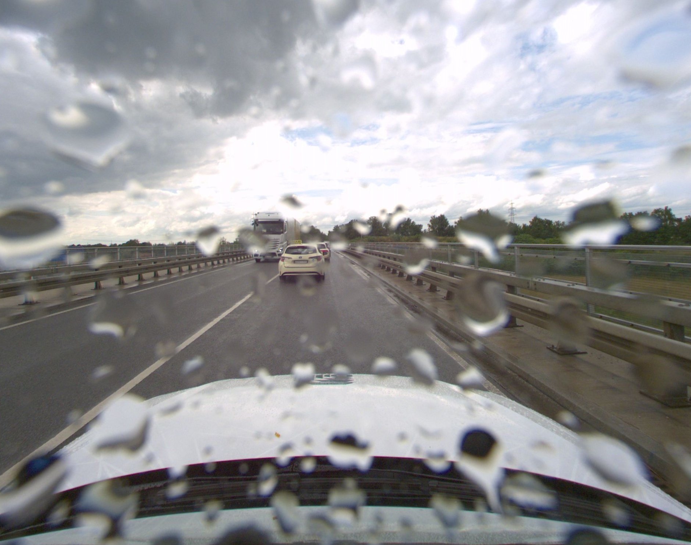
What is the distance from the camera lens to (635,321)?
1366 inches

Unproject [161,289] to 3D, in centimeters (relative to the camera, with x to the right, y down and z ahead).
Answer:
(-606, 55, 1142)

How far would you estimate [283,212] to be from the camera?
98.8ft

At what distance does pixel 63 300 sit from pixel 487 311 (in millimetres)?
10009

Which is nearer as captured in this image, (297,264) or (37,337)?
(37,337)

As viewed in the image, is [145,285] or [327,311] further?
[145,285]

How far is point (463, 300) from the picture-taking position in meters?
8.20

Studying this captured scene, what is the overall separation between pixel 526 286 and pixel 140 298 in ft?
30.8

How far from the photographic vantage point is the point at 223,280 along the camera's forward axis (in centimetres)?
1381

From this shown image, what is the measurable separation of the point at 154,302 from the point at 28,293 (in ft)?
9.23

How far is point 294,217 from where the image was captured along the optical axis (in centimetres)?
3484

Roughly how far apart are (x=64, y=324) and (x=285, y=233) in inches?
873

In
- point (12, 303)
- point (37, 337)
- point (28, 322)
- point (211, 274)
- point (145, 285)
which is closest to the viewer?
point (37, 337)

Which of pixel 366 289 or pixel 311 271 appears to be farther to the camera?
pixel 311 271

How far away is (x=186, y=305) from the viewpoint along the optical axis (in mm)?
8415

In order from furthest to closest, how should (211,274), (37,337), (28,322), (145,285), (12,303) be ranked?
(211,274)
(145,285)
(12,303)
(28,322)
(37,337)

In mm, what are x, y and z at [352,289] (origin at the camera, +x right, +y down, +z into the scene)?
(160, 486, 11159)

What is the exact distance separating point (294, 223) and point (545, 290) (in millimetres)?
31952

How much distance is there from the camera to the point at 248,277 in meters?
15.2

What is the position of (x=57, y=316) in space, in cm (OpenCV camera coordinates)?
(-605, 91, 716)

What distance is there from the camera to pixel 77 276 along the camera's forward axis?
31.1 ft

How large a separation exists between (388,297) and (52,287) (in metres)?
8.51

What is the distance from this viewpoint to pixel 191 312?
760 centimetres
